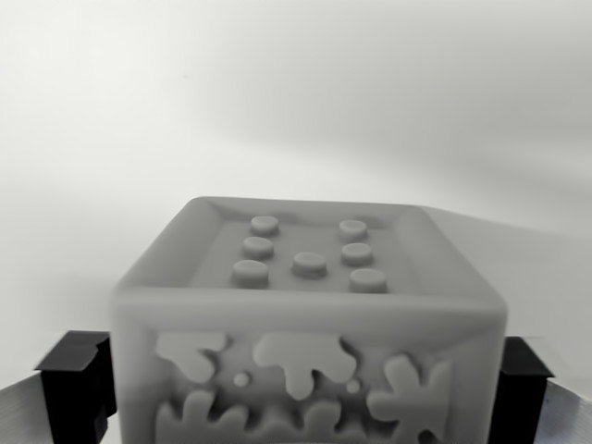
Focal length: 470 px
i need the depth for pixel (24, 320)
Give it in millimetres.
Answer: Roughly 119 millimetres.
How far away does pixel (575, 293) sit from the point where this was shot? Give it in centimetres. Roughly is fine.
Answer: Depth: 12 centimetres.
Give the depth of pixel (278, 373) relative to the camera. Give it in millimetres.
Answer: Roughly 71 millimetres.
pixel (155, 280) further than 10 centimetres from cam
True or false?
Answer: false
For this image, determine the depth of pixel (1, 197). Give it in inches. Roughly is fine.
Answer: It's about 4 inches away.
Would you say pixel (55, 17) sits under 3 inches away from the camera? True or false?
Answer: false
